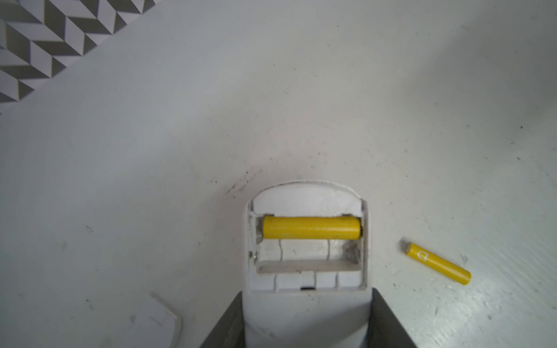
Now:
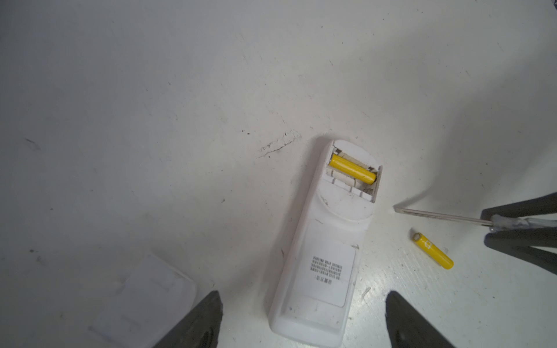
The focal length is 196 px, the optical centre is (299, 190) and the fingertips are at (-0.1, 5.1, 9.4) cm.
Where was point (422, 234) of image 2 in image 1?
[415, 243]
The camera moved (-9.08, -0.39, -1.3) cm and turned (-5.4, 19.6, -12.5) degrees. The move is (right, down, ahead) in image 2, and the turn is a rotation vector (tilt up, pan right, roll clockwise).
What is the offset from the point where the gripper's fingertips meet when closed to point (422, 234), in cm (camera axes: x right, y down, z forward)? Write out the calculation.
Match in image 1: (415, 243)
Lens distortion: small
Without the rotation = (415, 243) rotated by (5.4, -19.6, 12.5) degrees = (326, 233)
Disparity in x = 326 - 422 = -96 px
Pixels from centre = 326 - 299 = 27 px
Depth = (focal length · move right - pixels from centre · move ahead) / disparity = (196 · (-9.08) - 27 · (-1.3)) / (-96) = (-1779.68 - (-35.1)) / (-96) = -1744.58 / (-96) = 18.2 cm
Right of the camera ≈ 11.3 cm
Down from the camera ≈ 3.7 cm
Offset = (right, down, depth) - fingertips = (11.3, 3.7, 18.2) - (-0.1, 5.1, 9.4) = (11.4, -1.4, 8.8) cm
Between the fingers? no
